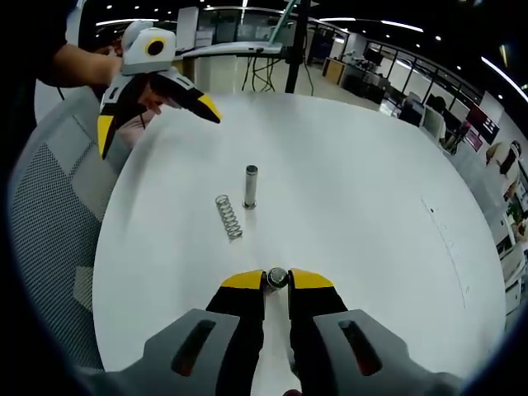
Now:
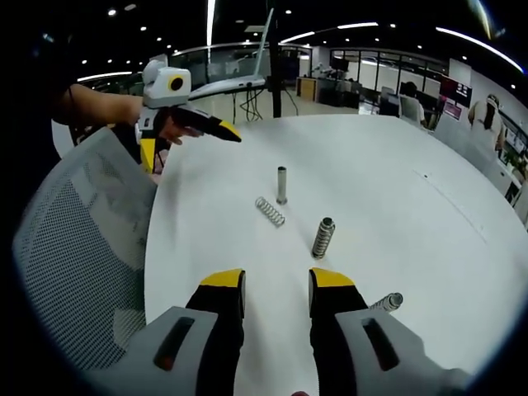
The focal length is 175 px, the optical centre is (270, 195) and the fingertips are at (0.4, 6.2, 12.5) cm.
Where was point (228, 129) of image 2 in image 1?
[206, 107]
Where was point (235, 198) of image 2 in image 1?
[199, 187]
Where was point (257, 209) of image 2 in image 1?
[217, 208]
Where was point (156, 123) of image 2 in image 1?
[125, 93]
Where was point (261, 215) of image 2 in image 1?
[219, 216]
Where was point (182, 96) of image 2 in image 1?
[163, 61]
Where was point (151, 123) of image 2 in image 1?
[118, 94]
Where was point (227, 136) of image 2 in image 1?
[205, 114]
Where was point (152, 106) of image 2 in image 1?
[126, 73]
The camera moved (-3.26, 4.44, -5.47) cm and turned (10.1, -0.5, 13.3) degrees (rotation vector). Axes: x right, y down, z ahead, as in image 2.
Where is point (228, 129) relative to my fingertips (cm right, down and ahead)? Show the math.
In image 1: (206, 107)
Lens distortion: too large to triangulate
Estimated depth ≈ 26.4 cm
Right of the camera ≈ -6.9 cm
Down from the camera ≈ -10.6 cm
From the fingertips = (right, down, depth) − fingertips = (-6.9, -10.6, 26.4) − (0.4, 6.2, 12.5) = (-7.3, -16.8, 13.9) cm
Between the fingers? no
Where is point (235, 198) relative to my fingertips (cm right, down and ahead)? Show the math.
In image 1: (199, 187)
Lens distortion: small
With the camera's turn undone = (199, 187) rotated by (-10.1, 0.5, -13.3) degrees = (203, 234)
Parallax in y = 234 − 198 = 36 px
Pixels from centre = 234 − 195 = 39 px
Depth = (focal length × move down − pixels from centre × move ahead) ÷ parallax = (175 × 4.44 − 39 × (-5.47)) ÷ 36 = (777 − (-213.33)) ÷ 36 = 990.33 ÷ 36 = 27.5 cm
Right of the camera = (x − centre x) × depth ÷ focal length = (235 − 270) × 27.5 ÷ 175 = -5.5 cm
Down from the camera = (y − centre y) × depth ÷ focal length = (198 − 195) × 27.5 ÷ 175 = 0.5 cm
From the fingertips = (right, down, depth) − fingertips = (-5.5, 0.5, 27.5) − (0.4, 6.2, 12.5) = (-5.9, -5.7, 15.0) cm
Between the fingers? no
